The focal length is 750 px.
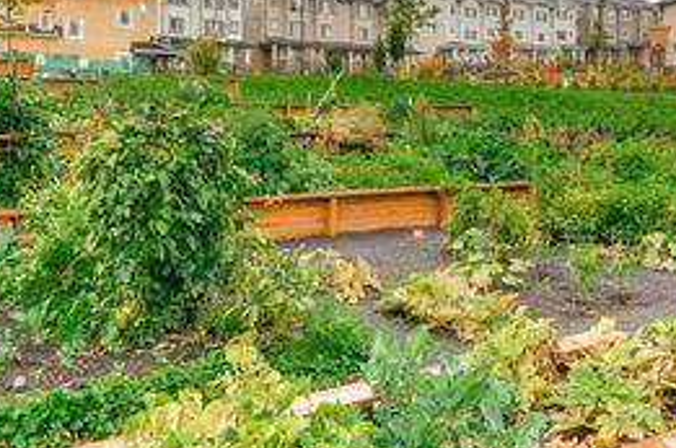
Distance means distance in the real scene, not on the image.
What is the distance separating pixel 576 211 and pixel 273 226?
3.36m

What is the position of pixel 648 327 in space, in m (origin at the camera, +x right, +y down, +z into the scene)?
(1.37, 0.44, 3.32)

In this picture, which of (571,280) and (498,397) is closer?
(498,397)

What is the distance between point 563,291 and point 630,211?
7.11ft

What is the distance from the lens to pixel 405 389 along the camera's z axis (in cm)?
257

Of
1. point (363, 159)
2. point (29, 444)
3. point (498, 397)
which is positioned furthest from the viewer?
point (363, 159)

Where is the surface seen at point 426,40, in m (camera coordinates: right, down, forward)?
(7.60, -15.78, 62.27)

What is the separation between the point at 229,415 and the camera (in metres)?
2.12

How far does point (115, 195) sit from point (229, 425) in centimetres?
261

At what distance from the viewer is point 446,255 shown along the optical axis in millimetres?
7767

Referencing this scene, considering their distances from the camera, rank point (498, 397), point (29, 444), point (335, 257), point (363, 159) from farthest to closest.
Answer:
point (363, 159), point (335, 257), point (29, 444), point (498, 397)

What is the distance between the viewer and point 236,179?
4698 millimetres

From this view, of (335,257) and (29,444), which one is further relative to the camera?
(335,257)

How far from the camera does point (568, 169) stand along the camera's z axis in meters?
9.27

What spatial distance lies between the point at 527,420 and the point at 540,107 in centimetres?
1908

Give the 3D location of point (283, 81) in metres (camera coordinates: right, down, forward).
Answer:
(-1.76, -4.75, 24.42)

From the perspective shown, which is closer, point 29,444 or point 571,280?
point 29,444

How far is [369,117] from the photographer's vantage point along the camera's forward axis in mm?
11965

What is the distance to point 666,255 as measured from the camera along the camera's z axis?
25.3ft

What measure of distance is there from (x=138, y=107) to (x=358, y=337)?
1.99 metres

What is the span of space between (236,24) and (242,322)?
176ft

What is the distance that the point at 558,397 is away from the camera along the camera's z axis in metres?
2.90

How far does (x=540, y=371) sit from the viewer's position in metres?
3.27
